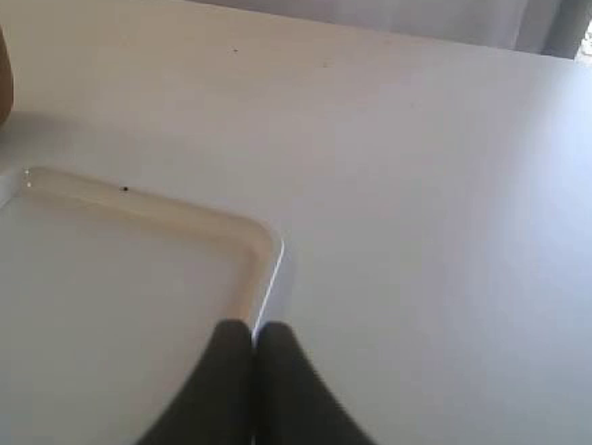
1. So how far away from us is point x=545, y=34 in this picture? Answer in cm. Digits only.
73.1
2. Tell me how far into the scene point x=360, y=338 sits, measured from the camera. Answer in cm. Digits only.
34.4
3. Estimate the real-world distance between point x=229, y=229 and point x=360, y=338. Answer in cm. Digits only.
10.4
